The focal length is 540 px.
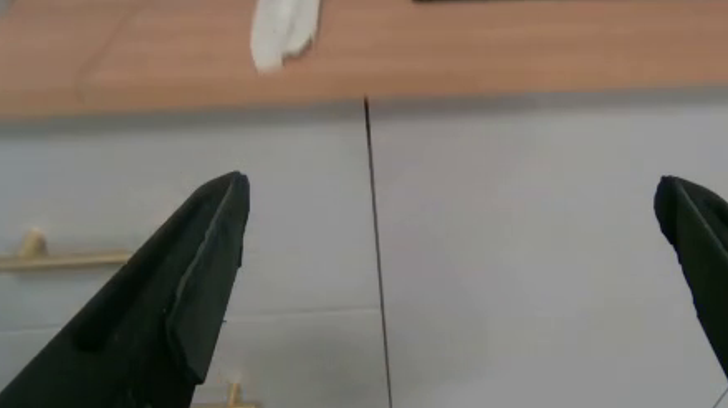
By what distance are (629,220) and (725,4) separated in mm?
198

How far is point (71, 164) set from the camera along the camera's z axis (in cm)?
39.4

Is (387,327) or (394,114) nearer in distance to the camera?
(394,114)

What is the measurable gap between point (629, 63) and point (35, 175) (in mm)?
409

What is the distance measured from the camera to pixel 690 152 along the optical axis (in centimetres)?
40.8

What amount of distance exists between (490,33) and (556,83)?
5.3 cm

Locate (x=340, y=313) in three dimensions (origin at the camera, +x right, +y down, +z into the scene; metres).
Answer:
(-0.024, 0.112, 0.560)

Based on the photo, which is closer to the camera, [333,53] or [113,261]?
[333,53]

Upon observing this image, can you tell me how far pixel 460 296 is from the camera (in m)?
0.550

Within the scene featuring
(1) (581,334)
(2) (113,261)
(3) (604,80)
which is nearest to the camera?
(3) (604,80)

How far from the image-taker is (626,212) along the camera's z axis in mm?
464

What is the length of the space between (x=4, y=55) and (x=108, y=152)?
0.269 ft

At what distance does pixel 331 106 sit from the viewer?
1.187 feet

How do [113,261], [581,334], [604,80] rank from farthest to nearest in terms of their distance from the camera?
[581,334] → [113,261] → [604,80]

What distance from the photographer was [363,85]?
32.3cm

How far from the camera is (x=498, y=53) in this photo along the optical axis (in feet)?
1.062

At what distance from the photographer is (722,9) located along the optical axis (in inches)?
13.56

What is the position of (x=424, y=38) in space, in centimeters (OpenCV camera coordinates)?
(3.8, -10.4, 33.7)

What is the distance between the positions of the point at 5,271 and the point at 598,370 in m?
0.646

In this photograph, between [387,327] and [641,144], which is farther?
[387,327]

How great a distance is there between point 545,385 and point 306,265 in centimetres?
39.2

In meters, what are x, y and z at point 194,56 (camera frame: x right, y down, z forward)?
(-0.102, -0.090, 0.337)

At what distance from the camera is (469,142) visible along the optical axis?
1.285ft
